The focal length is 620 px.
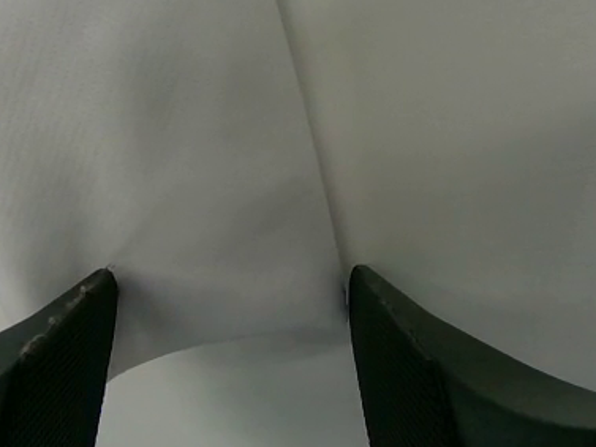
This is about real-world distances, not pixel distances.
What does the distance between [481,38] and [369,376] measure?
0.230ft

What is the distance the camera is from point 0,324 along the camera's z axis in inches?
10.00

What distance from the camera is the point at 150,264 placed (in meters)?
0.144

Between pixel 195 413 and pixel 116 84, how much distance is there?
116 millimetres

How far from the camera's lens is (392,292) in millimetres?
130

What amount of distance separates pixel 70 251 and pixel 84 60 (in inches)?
1.78

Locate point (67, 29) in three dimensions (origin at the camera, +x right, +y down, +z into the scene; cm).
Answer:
(-5.2, -4.4, 13.4)

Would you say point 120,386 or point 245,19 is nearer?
point 245,19

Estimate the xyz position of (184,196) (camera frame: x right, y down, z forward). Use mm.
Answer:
(-26, -6, 141)

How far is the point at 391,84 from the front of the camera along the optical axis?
13.1 centimetres

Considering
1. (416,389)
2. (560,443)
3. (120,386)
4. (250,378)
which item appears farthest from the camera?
(120,386)

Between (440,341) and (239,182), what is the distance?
0.060 meters

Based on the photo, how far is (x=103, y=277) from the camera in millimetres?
136

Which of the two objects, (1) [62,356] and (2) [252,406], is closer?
(1) [62,356]

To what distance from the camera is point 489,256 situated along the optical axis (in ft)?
0.439

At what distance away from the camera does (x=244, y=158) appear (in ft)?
0.458

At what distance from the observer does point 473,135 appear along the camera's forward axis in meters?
0.126

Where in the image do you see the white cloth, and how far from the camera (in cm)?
[432, 60], 12.5 cm
